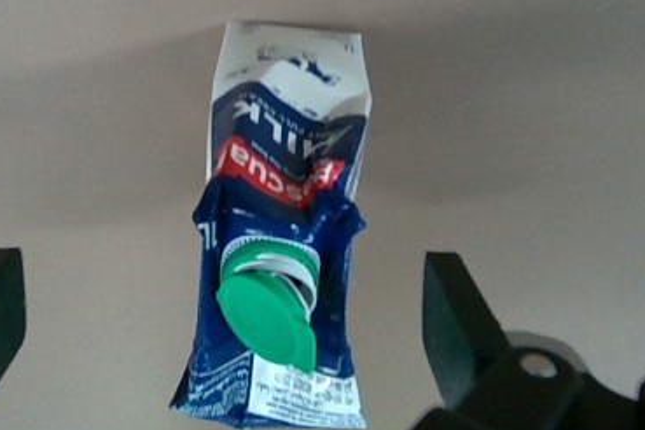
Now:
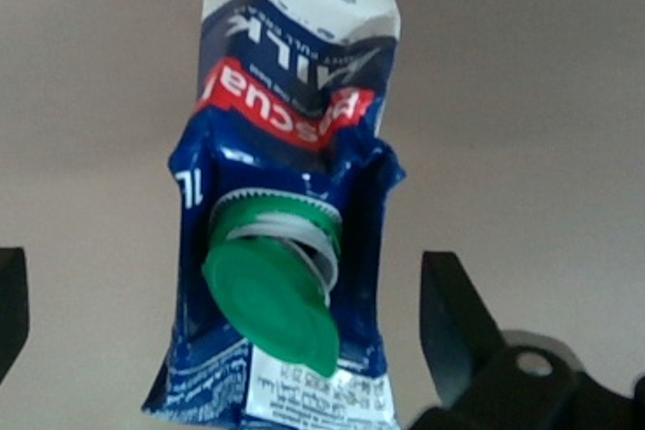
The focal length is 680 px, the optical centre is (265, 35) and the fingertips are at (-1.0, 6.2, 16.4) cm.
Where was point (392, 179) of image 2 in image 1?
[356, 228]
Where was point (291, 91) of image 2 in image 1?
[282, 161]
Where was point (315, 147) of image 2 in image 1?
[300, 204]
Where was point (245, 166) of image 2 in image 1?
[248, 219]
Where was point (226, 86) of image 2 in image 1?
[234, 159]
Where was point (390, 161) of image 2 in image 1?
[355, 215]
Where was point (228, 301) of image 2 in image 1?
[235, 321]
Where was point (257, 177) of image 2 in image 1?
[257, 227]
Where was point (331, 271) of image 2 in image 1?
[311, 297]
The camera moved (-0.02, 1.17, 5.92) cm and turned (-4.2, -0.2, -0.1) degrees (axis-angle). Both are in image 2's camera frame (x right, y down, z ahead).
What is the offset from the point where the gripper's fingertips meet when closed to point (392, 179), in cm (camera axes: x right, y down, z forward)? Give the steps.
Match in image 1: (356, 228)
Lens distortion: small
With the camera's turn undone = (356, 228) rotated by (4.2, 0.2, 0.1) degrees = (356, 175)
Parallax in x = 356 − 392 = -36 px
Pixels from centre = 356 − 265 = 91 px
Depth = (focal length × move right − pixels from centre × move ahead) ÷ parallax = (680 × (-0.02) − 91 × 5.92) ÷ (-36) = (-13.6 − 538.72) ÷ (-36) = -552.32 ÷ (-36) = 15.3 cm
Right of the camera = (x − centre x) × depth ÷ focal length = (392 − 265) × 15.3 ÷ 680 = 2.9 cm
Down from the camera = (y − centre y) × depth ÷ focal length = (179 − 35) × 15.3 ÷ 680 = 3.2 cm
Offset = (right, down, depth) − fingertips = (2.9, 3.2, 15.3) − (-1.0, 6.2, 16.4) = (3.9, -3.0, -1.1) cm
Between the fingers? no
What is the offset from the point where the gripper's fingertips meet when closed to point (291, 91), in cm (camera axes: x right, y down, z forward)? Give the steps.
Match in image 1: (282, 161)
Lens distortion: small
With the camera's turn undone = (282, 161) rotated by (4.2, 0.2, 0.1) degrees = (284, 110)
Parallax in y = 110 − 91 = 19 px
Pixels from centre = 110 − 35 = 75 px
Depth = (focal length × move down − pixels from centre × move ahead) ÷ parallax = (680 × 1.17 − 75 × 5.92) ÷ 19 = (795.6 − 444) ÷ 19 = 351.6 ÷ 19 = 18.5 cm
Right of the camera = (x − centre x) × depth ÷ focal length = (291 − 265) × 18.5 ÷ 680 = 0.7 cm
Down from the camera = (y − centre y) × depth ÷ focal length = (91 − 35) × 18.5 ÷ 680 = 1.5 cm
Offset = (right, down, depth) − fingertips = (0.7, 1.5, 18.5) − (-1.0, 6.2, 16.4) = (1.7, -4.7, 2.1) cm
Between the fingers? no
